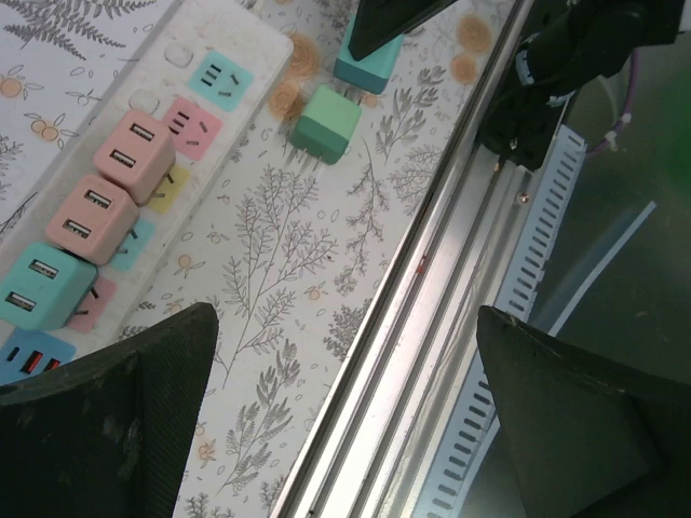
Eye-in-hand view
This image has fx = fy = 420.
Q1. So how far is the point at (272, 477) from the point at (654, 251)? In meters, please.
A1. Approximately 0.438 m.

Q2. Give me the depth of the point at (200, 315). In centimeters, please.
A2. Approximately 13.2 cm.

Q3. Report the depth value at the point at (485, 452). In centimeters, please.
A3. Approximately 35.3 cm.

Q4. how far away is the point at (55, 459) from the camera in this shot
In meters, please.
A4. Approximately 0.068 m.

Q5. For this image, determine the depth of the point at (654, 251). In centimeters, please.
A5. Approximately 44.2 cm.

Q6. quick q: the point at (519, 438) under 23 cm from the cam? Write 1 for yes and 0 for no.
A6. 1

